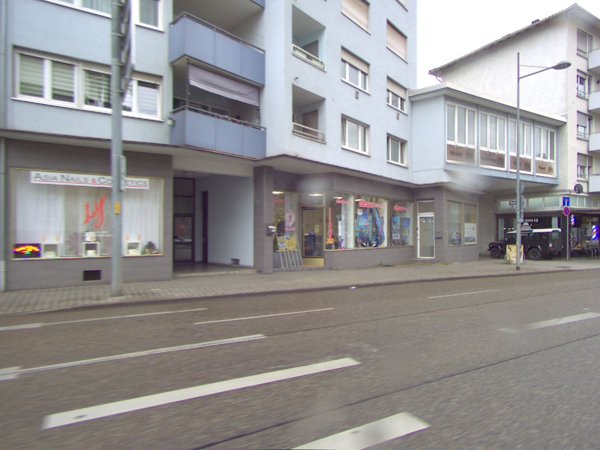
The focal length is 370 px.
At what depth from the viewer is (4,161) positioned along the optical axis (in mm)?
9586

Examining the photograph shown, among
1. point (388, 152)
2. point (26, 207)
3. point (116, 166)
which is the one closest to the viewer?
point (116, 166)

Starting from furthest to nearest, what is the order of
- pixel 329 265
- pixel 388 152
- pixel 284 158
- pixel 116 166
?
pixel 388 152, pixel 329 265, pixel 284 158, pixel 116 166

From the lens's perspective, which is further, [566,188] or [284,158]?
[566,188]

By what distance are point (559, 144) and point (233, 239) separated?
23793 mm

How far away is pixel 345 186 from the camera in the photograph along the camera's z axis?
15831 millimetres

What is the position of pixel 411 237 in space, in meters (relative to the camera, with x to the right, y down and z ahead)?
(6.18, 0.70, 20.64)

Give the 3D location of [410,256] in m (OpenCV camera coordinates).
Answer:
(5.99, 1.65, 20.11)

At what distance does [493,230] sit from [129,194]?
90.3ft

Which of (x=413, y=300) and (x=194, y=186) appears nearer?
(x=413, y=300)

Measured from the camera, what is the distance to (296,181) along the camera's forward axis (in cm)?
1554

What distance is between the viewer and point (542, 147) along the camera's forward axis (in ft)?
87.0

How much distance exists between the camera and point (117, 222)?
9.33 metres

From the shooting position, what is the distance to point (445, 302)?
7913mm

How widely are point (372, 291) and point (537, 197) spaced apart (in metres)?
23.1

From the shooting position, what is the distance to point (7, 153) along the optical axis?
961 centimetres

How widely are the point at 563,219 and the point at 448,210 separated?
10.0m

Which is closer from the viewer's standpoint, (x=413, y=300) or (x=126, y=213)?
(x=413, y=300)

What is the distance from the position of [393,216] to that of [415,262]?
2691mm

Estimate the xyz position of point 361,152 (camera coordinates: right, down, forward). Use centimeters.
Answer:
(278, -316, 1680)

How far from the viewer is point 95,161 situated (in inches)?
420

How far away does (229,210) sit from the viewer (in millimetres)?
14874

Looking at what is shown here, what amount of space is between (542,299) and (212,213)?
11862 millimetres
